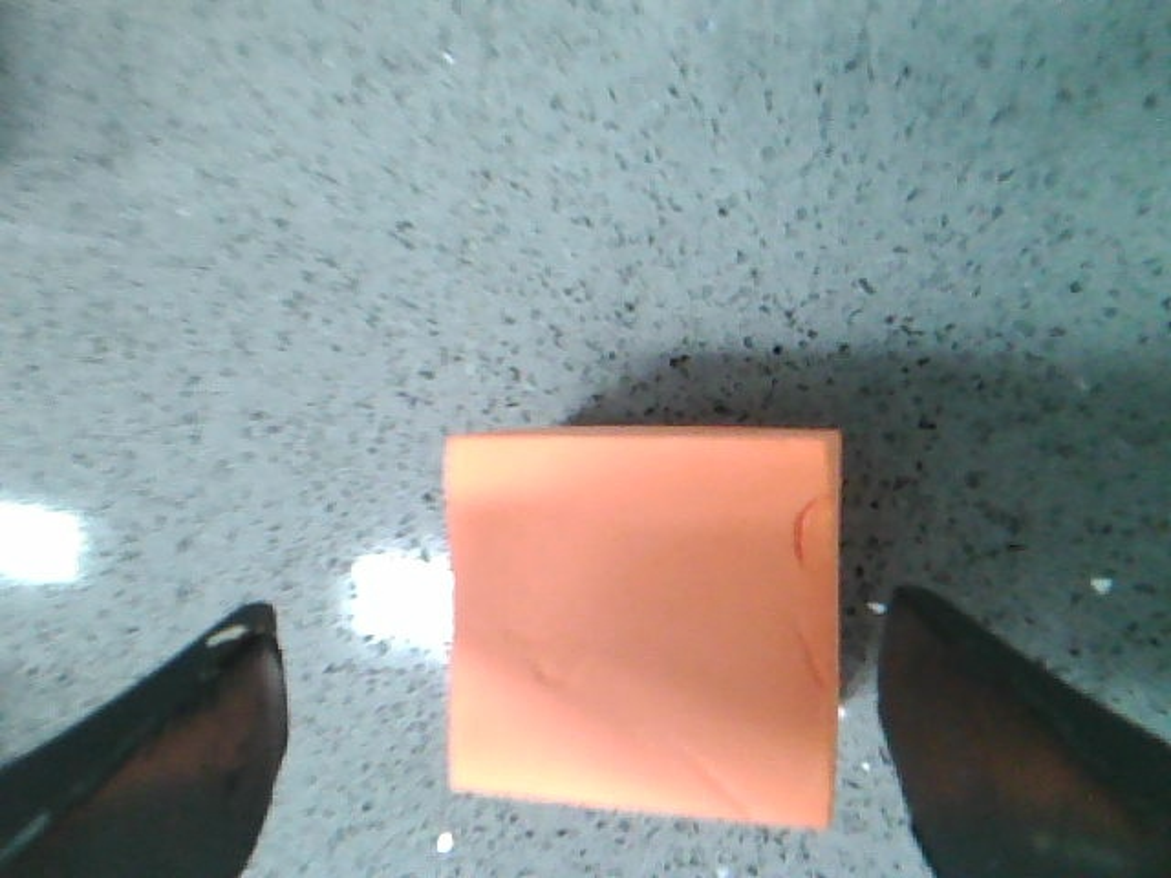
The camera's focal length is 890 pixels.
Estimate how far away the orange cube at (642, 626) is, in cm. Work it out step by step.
Actual size ≈ 5.1 cm
Endpoints: (642, 428), (642, 809)
Apparent size = 809 - 428 = 381 px
Depth = focal length · actual size / apparent size = 890 · 5.1 / 381 = 11.9 cm
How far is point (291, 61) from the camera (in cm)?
20.4
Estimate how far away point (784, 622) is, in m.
0.12
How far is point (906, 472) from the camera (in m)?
0.17
